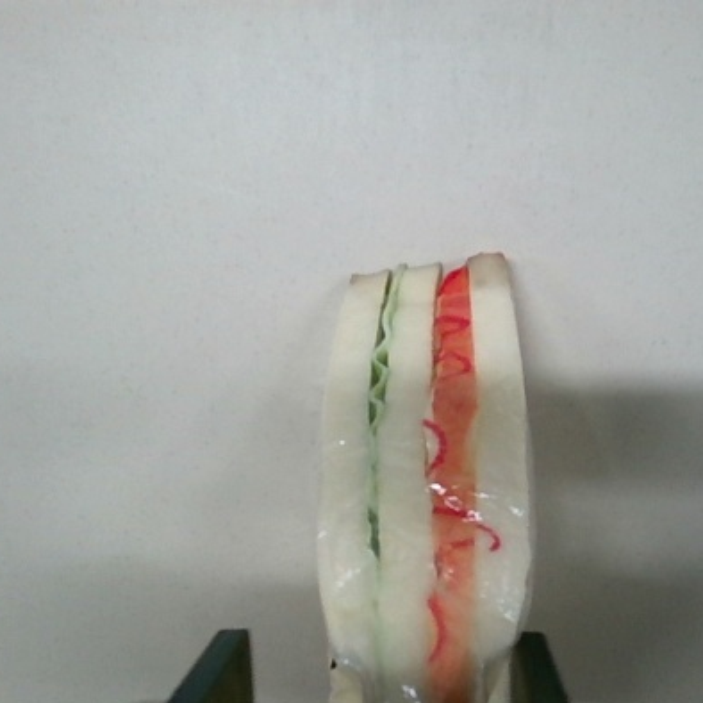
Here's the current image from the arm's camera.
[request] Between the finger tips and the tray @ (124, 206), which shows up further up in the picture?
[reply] the tray @ (124, 206)
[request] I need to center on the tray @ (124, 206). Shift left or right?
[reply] left
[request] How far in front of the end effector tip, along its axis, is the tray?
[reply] approximately 6.1 centimeters
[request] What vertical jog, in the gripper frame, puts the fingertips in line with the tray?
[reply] up 11.3 centimeters
